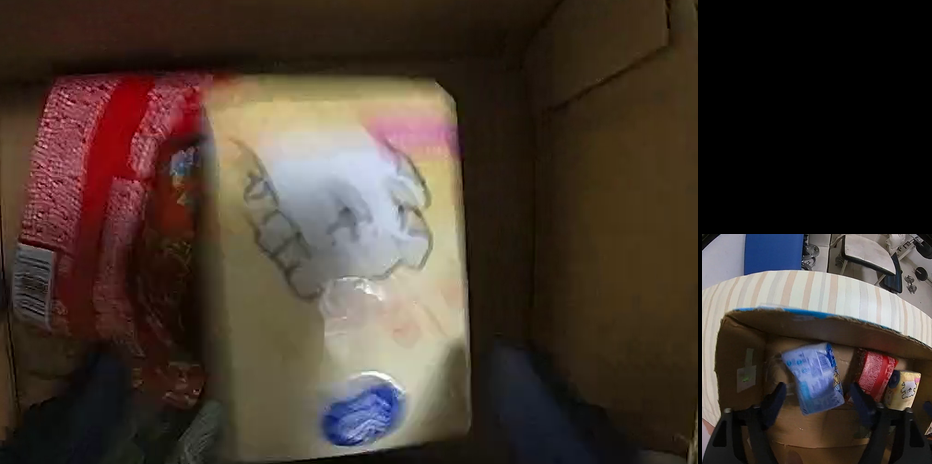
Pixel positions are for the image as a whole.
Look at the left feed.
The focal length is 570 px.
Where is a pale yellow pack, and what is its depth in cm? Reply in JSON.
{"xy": [344, 263], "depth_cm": 14.0}
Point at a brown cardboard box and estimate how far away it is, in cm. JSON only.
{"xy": [594, 14], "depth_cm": 11.2}
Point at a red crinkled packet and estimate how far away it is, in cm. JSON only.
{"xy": [97, 216], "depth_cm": 16.8}
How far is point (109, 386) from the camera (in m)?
0.084
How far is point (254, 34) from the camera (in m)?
0.162
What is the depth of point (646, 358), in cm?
9.6
